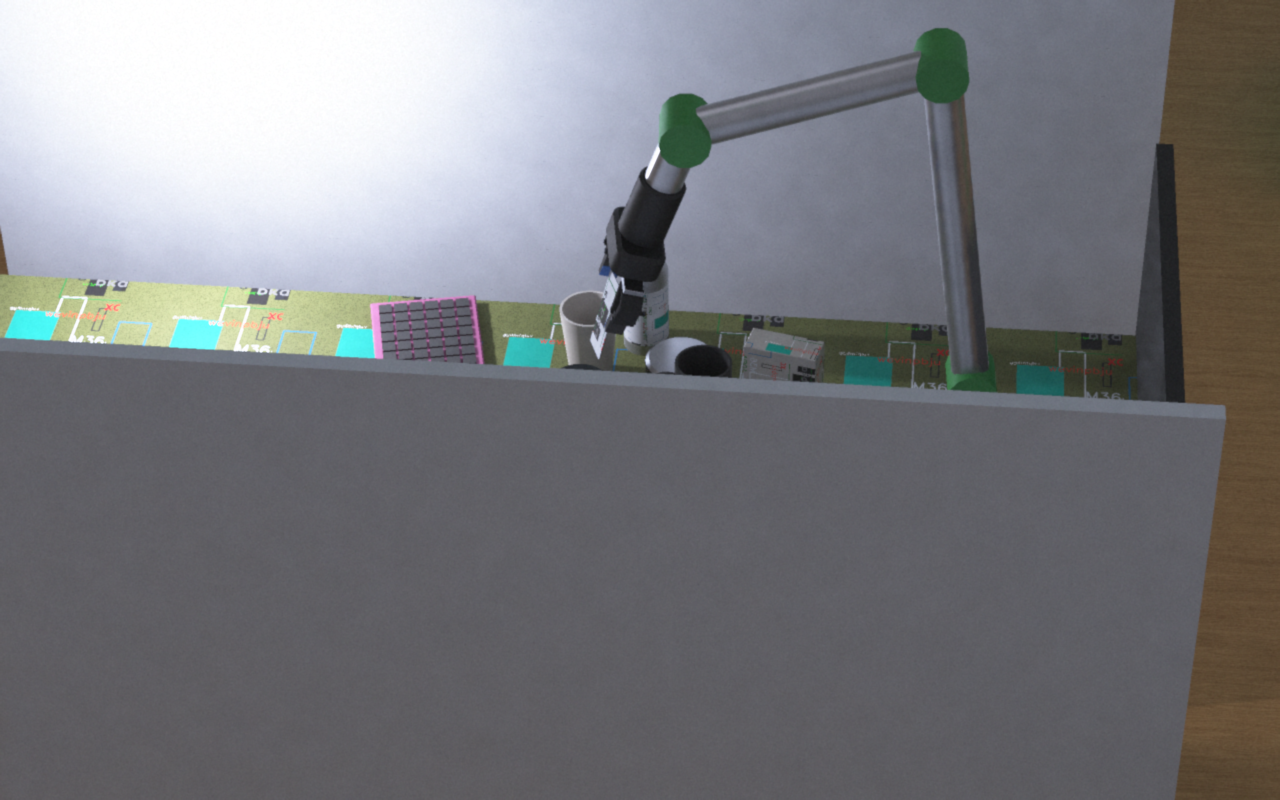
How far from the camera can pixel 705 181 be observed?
13.196 ft

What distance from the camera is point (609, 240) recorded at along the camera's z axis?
3.346 meters

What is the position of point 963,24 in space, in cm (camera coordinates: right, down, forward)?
(39.3, -45.6, 383.5)

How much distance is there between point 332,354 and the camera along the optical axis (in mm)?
3830

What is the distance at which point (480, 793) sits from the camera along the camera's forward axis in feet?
10.714

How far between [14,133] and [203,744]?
114.2 centimetres

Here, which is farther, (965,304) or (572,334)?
(572,334)

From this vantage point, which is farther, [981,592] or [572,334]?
[572,334]

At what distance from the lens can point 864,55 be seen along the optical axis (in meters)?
3.878

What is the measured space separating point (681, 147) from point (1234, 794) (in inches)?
65.00

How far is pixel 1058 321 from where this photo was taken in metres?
4.104

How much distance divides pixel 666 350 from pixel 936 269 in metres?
0.475

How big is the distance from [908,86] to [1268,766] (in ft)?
5.379

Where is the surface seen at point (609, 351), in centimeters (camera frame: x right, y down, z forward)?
(-3.6, -5.8, 374.5)

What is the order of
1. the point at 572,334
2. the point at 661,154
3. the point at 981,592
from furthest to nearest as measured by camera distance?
the point at 572,334 > the point at 661,154 > the point at 981,592

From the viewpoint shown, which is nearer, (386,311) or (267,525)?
(267,525)

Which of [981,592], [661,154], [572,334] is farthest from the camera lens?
[572,334]

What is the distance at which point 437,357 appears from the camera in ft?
12.463

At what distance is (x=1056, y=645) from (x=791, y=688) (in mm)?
267

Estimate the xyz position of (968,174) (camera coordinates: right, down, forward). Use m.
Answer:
(0.341, -0.234, 3.273)

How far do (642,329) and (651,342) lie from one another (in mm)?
23

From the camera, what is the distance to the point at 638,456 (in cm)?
295.4

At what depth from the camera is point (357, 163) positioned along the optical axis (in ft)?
13.326
